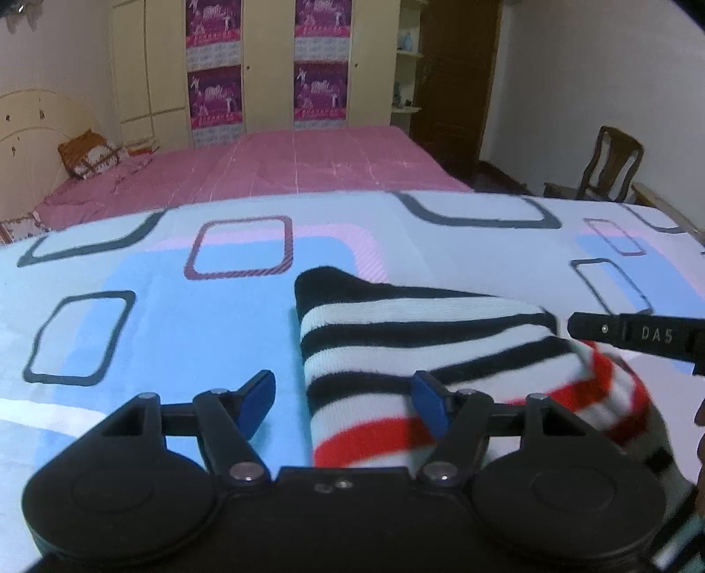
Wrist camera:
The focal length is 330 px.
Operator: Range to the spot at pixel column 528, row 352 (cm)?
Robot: 18.0
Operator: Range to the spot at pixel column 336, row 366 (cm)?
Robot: 17.0
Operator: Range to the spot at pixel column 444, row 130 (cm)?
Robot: 275.8
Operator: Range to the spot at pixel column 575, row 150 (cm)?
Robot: 186.2
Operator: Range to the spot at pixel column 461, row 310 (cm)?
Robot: 21.2
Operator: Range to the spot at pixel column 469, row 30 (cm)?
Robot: 208.7
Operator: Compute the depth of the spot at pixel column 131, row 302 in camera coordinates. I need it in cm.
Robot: 24.8
